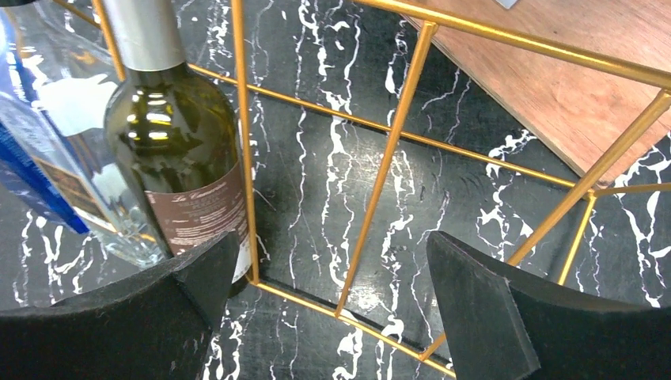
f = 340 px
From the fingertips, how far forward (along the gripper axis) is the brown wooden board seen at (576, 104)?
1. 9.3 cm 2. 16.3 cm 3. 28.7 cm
2.

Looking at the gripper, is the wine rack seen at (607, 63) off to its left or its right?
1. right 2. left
1.

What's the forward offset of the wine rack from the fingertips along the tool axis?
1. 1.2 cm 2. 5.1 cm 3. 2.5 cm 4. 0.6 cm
3.

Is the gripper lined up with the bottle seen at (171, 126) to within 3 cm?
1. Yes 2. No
2.

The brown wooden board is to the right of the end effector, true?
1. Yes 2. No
1.

